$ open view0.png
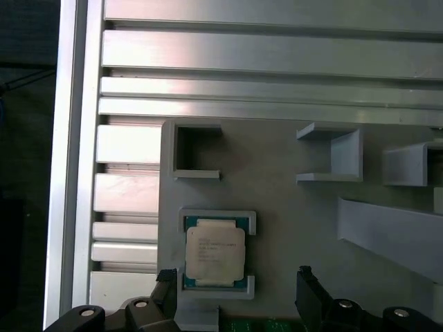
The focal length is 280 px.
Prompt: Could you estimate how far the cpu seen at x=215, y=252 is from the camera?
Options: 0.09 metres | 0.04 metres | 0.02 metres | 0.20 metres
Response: 0.20 metres

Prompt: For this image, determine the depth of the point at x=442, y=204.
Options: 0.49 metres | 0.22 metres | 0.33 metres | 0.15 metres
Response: 0.22 metres

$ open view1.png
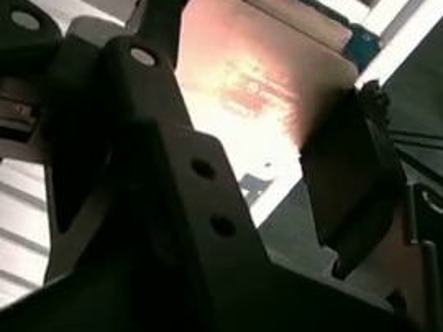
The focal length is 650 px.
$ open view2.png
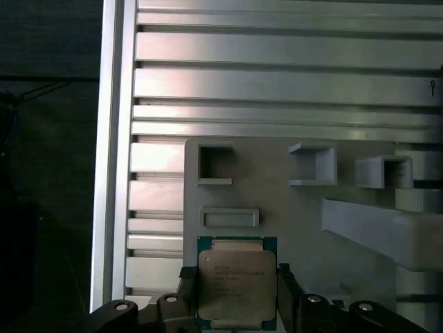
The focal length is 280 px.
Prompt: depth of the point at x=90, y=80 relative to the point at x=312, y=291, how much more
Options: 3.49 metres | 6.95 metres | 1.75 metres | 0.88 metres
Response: 0.88 metres

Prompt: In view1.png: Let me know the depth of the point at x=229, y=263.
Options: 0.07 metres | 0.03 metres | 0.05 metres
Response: 0.07 metres

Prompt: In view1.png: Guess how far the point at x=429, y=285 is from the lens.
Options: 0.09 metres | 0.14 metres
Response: 0.09 metres

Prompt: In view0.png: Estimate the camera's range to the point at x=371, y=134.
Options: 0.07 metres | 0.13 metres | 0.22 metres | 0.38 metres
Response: 0.22 metres

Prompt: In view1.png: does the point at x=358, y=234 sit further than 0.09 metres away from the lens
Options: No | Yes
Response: Yes

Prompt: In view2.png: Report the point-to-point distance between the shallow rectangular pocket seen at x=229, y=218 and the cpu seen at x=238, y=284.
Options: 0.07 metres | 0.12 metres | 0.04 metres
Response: 0.12 metres

